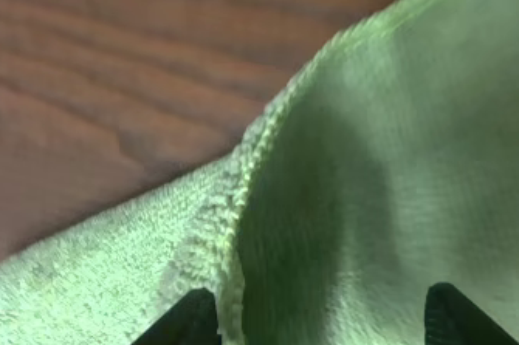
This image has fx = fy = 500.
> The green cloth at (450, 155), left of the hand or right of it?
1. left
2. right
2.
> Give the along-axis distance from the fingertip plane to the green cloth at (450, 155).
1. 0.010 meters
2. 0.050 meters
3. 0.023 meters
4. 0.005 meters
2.
